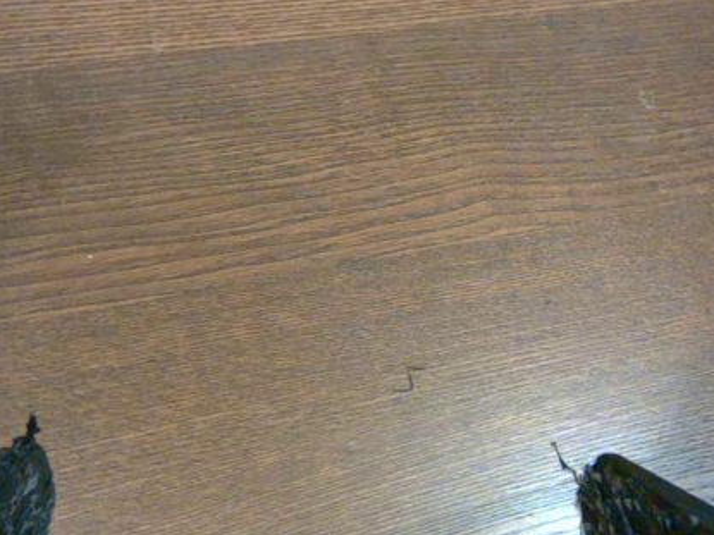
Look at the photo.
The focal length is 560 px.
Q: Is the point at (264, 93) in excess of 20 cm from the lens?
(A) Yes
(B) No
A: A
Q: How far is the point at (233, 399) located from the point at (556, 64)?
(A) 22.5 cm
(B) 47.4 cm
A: A
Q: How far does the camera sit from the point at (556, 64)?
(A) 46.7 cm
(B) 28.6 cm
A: B
